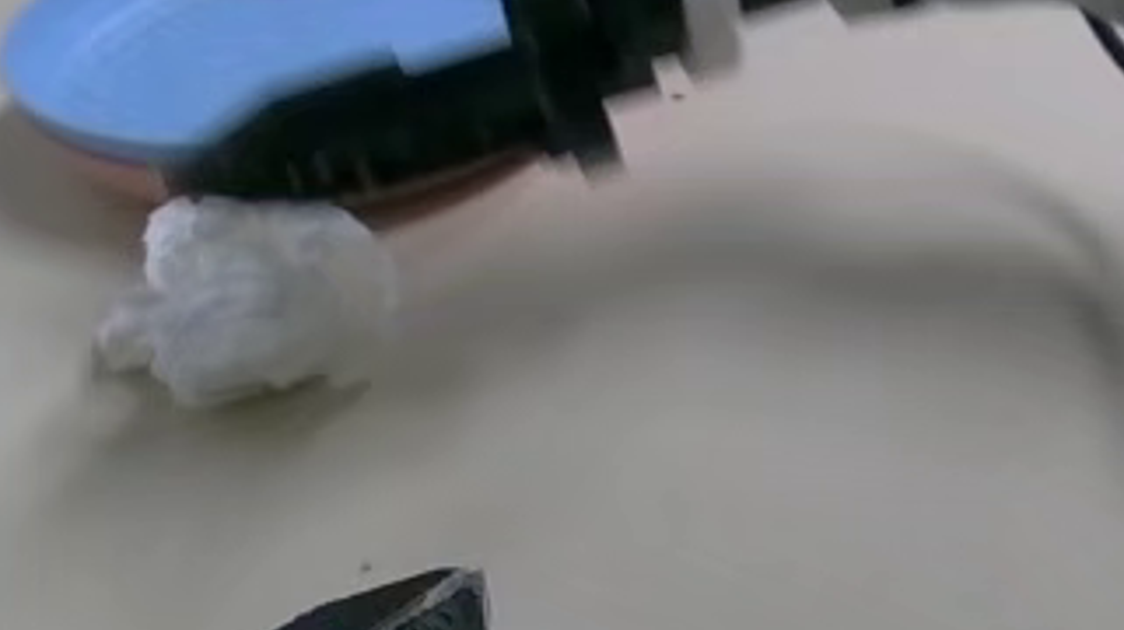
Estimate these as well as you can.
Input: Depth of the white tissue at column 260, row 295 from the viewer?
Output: around 11.9 in
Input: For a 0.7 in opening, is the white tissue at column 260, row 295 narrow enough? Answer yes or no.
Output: no
